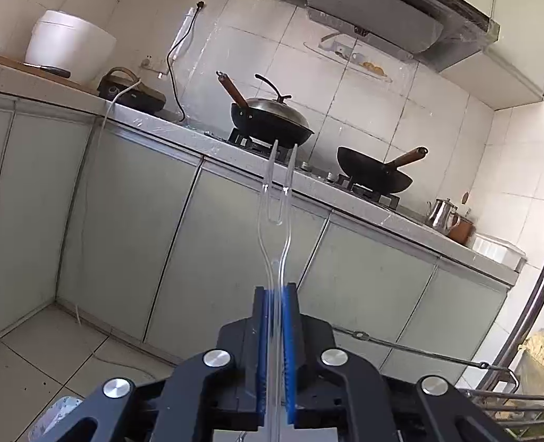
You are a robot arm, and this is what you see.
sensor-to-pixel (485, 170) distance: 135.9 cm
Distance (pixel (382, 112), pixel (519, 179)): 71.1 cm
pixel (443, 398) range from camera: 6.1 cm
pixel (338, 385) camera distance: 7.5 cm
